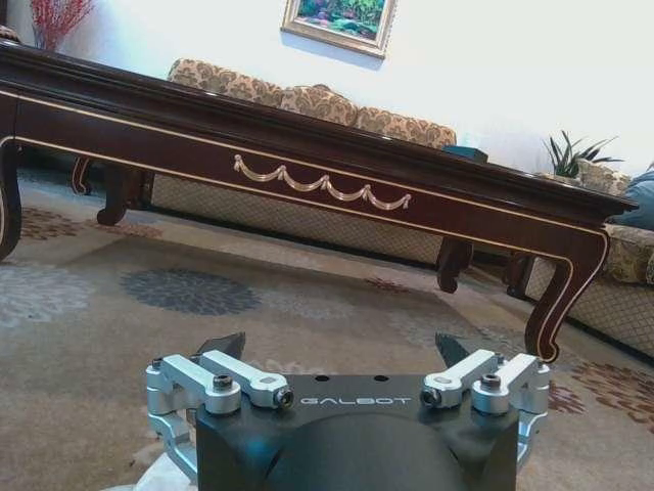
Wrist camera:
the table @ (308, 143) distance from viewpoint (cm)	98
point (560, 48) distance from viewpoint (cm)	311
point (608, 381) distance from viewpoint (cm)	114
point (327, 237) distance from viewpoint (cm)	225
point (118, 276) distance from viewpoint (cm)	109
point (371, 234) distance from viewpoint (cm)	227
